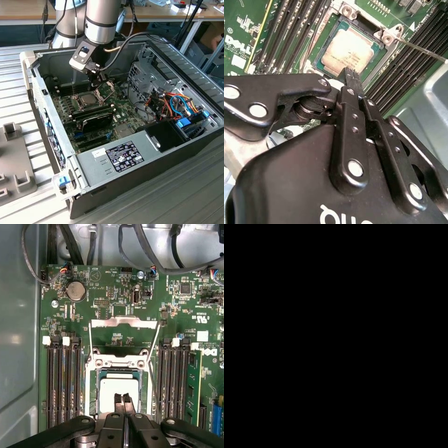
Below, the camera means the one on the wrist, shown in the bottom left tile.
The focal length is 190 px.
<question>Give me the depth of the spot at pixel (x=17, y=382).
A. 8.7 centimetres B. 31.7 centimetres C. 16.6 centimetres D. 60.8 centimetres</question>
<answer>C.</answer>
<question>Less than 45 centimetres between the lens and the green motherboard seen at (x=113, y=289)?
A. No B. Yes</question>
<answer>B.</answer>
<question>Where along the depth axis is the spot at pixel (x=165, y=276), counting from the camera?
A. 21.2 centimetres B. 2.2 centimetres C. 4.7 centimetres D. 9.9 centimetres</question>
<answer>A.</answer>
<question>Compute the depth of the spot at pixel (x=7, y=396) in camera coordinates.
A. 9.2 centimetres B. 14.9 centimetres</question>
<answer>B.</answer>
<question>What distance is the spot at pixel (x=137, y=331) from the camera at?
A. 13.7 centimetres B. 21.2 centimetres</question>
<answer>B.</answer>
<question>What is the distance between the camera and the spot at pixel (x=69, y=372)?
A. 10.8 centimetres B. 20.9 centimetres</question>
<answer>B.</answer>
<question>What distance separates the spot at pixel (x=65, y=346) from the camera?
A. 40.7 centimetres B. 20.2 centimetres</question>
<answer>B.</answer>
